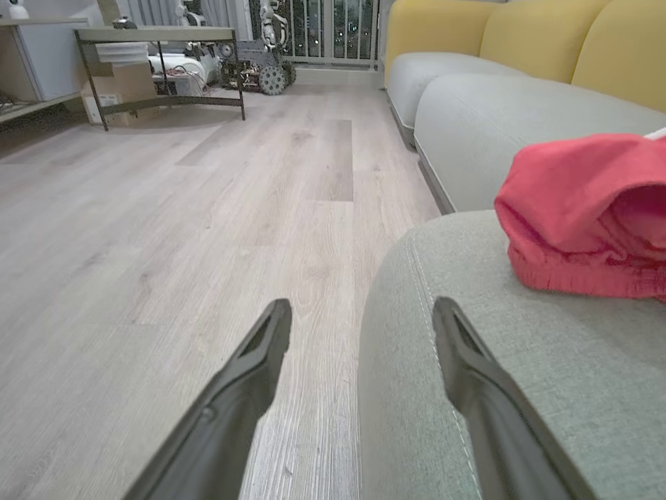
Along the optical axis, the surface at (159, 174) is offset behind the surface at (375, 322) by 110.4 cm.
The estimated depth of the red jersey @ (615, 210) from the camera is 19.8 cm.
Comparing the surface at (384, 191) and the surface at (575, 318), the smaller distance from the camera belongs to the surface at (575, 318).
